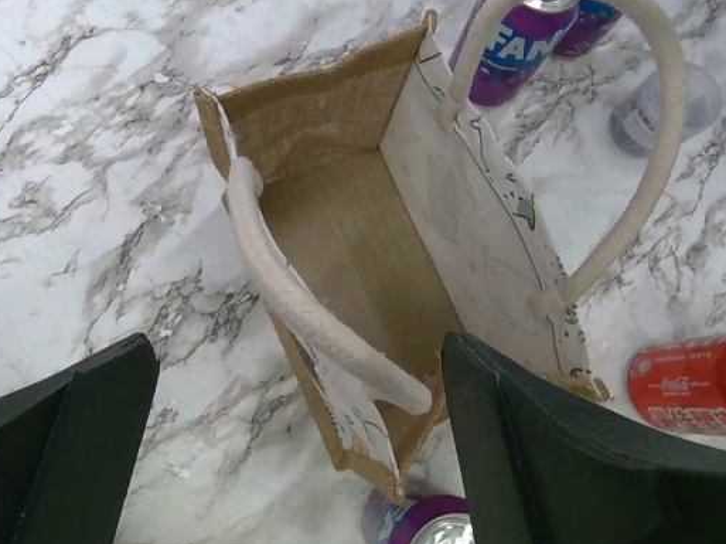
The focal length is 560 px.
The camera depth at the bag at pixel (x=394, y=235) is 42.8 centimetres.
Distance from the claw tips to the red can is estimated at 30.5 centimetres.
To reach the bag, the hand has to go right.
